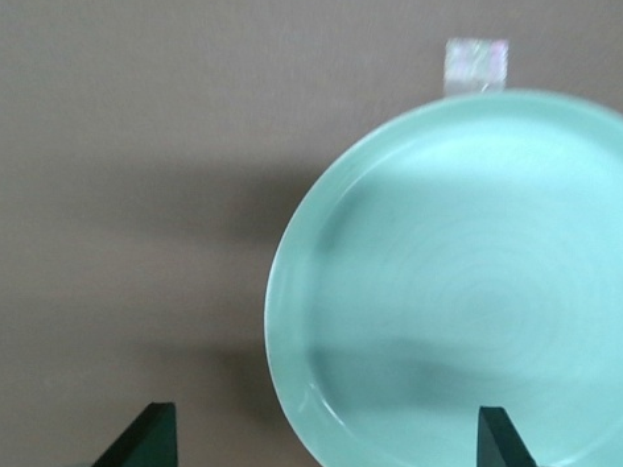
sideways + vertical offset from gripper axis to the green plate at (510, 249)
A. 0.072 m left; 0.047 m up B. 0.072 m left; 0.047 m down C. 0.072 m right; 0.047 m down D. 0.072 m right; 0.047 m up
Answer:
D
what's the forward distance to the green plate from the fingertips along the tool axis
A. 0.052 m B. 0.114 m
Answer:
A
